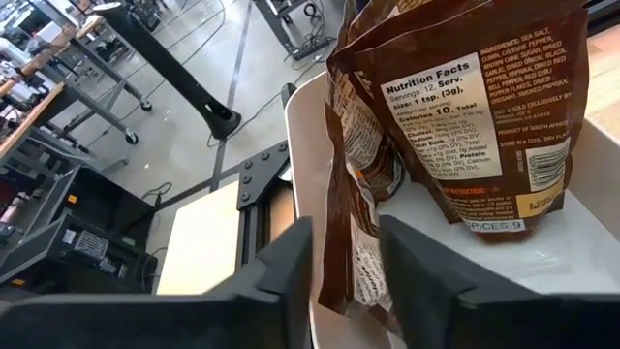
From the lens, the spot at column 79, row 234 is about 4.8 feet away.
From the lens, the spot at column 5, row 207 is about 11.5 feet away.
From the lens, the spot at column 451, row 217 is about 0.6 feet away.
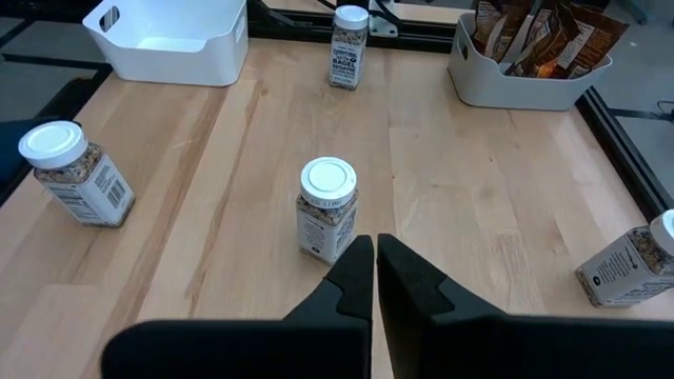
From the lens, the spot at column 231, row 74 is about 1.6 feet away.
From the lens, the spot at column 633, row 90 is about 7.0 feet away.
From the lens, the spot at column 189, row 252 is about 1.1 feet away.
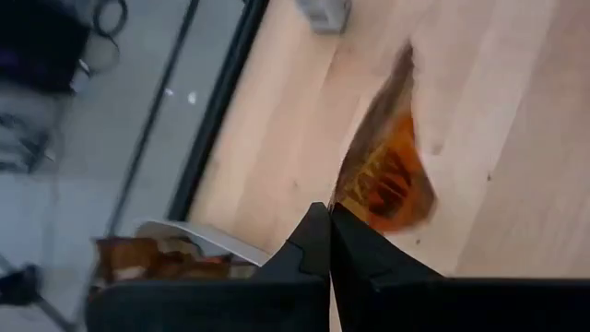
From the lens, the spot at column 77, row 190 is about 5.9 feet away.
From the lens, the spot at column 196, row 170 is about 1.2 feet away.
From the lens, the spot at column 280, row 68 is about 1.2 feet away.
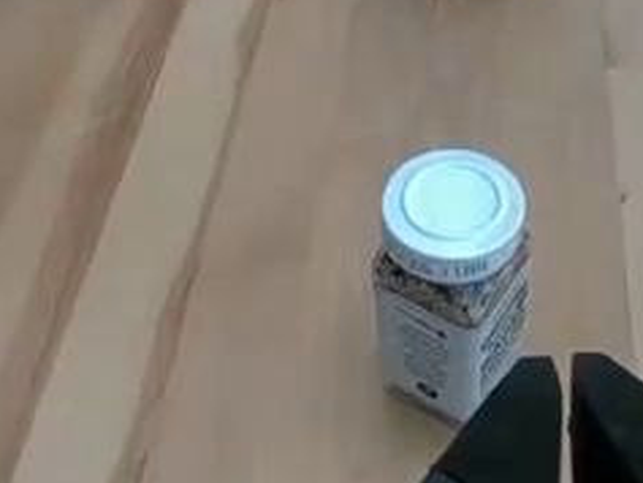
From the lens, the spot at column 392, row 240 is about 0.9 feet away.
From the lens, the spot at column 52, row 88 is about 1.6 feet away.
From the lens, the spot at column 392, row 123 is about 1.4 feet away.
